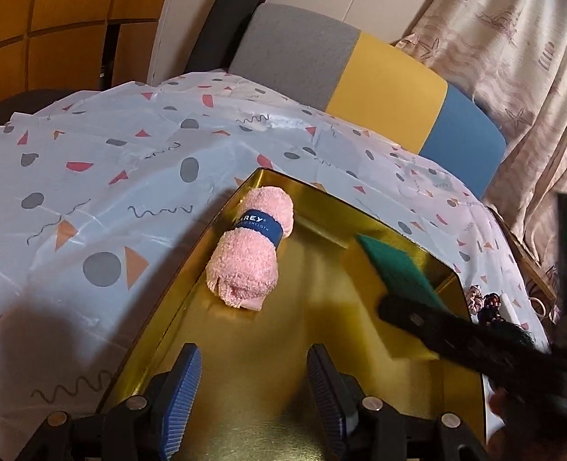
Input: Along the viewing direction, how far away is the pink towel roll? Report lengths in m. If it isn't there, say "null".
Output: 0.205 meters
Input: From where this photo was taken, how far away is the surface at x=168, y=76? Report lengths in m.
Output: 1.176 meters
